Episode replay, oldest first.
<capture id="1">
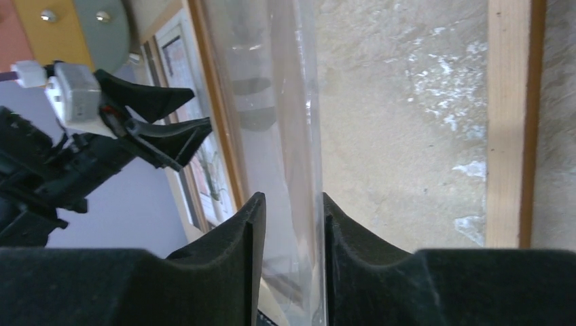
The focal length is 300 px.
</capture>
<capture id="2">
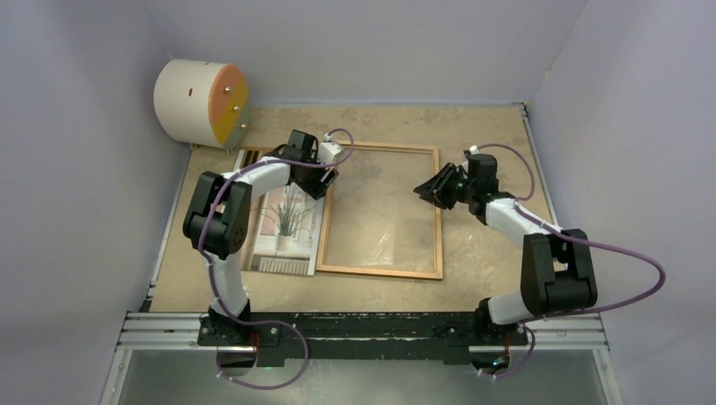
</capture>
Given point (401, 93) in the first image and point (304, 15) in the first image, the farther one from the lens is point (304, 15) in the first image.
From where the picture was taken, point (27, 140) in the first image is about 29.2 cm away.
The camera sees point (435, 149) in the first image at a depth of 17.9 cm.
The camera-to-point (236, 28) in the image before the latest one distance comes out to 30.5 cm.
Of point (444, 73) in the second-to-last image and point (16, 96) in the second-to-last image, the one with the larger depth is point (16, 96) in the second-to-last image.
